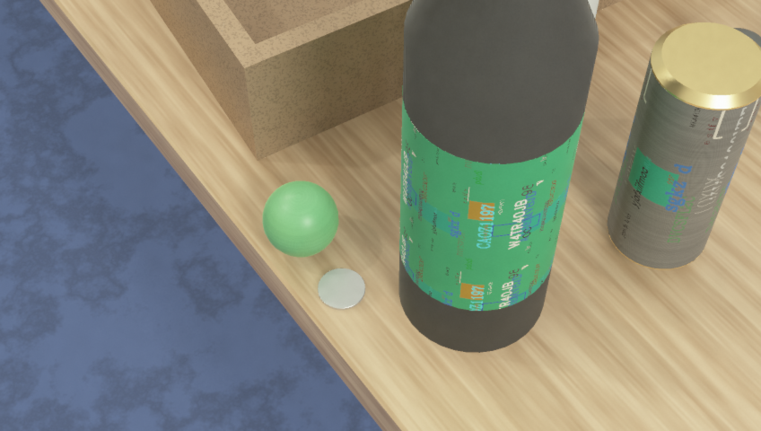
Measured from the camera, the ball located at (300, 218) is 58 cm away.
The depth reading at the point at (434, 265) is 53 cm.
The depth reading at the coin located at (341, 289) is 60 cm.
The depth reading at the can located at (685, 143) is 52 cm.
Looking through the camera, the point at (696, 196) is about 55 cm away.
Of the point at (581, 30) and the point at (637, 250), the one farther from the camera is the point at (637, 250).
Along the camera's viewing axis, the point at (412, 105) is 46 cm out.
